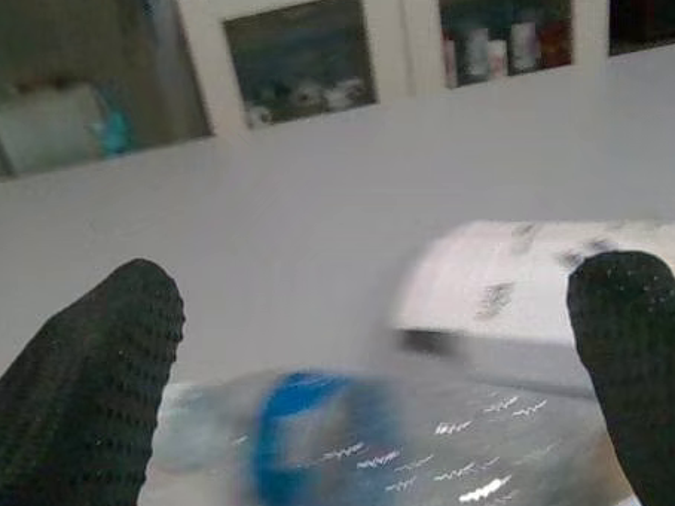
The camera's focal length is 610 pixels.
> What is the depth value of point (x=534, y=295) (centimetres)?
~24.7 centimetres.
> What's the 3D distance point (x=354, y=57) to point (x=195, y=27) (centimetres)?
~26.4 centimetres.
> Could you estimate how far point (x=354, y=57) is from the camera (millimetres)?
~1012 millimetres.
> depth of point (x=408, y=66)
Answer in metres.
~1.021 metres.
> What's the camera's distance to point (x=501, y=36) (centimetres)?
~107.4 centimetres.
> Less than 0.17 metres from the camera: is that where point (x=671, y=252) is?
No.
